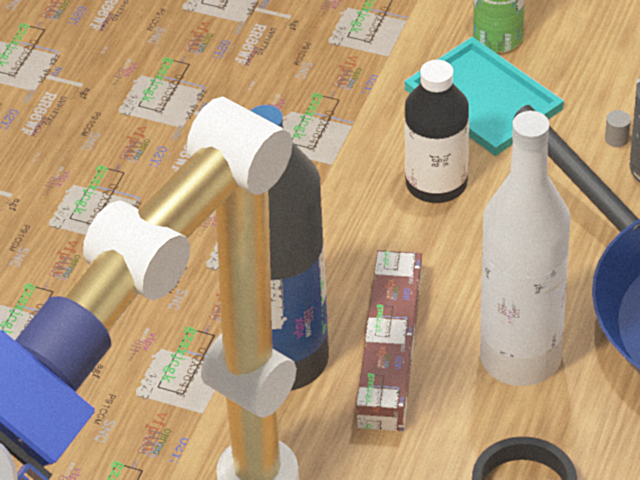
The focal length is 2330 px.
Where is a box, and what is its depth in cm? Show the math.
Pixel: (389, 341)
Edge pixels: (365, 337), (413, 343)
Apparent span = sqrt((413 - 365)^2 + (343 - 337)^2) = 48 px
Real span ≈ 4.5 cm
Distance = focal length * real span / apparent span = 2330 * 4.5 / 48 = 218.4 cm
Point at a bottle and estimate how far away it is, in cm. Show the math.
Pixel: (436, 136)
Edge pixels: (405, 131), (468, 131)
Apparent span = 468 - 405 = 63 px
Real span ≈ 6.1 cm
Distance = focal length * real span / apparent span = 2330 * 6.1 / 63 = 225.6 cm
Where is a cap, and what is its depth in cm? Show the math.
Pixel: (617, 128)
Edge pixels: (616, 146), (619, 110)
Apparent span = sqrt((619 - 616)^2 + (146 - 110)^2) = 36 px
Real span ≈ 3.6 cm
Distance = focal length * real span / apparent span = 2330 * 3.6 / 36 = 233.0 cm
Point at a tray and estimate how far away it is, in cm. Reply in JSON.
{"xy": [493, 93], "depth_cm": 240.1}
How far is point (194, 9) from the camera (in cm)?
343.0
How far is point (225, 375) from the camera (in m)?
1.932
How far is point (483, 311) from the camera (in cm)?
210.7
